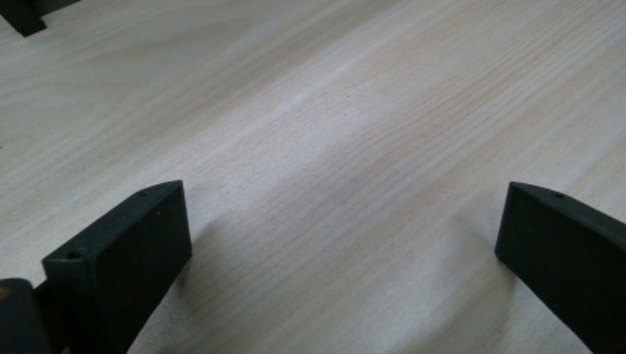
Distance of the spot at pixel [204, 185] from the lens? 0.152 m.
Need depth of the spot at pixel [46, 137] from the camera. 0.170 m.
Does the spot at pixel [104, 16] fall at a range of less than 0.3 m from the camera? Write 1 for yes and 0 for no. 1
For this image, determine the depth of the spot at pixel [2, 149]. 0.165 m.
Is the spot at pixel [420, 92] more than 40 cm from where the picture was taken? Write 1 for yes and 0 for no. 0
